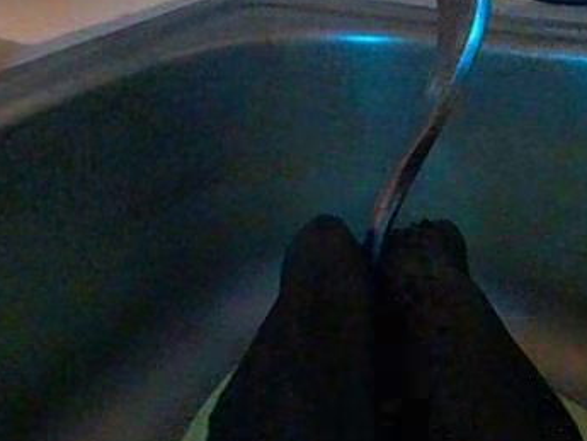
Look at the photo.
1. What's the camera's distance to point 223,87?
352 mm
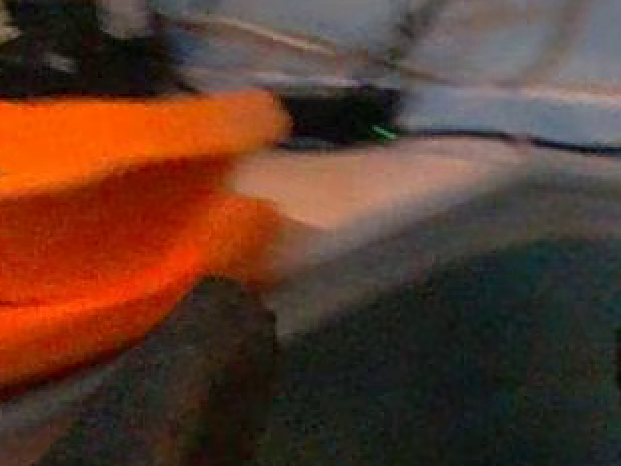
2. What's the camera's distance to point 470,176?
450 mm
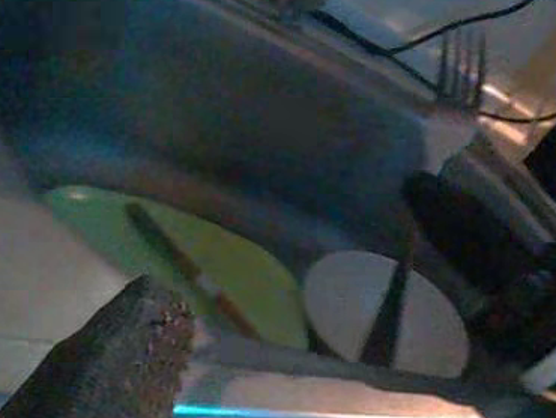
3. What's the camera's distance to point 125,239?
484 mm
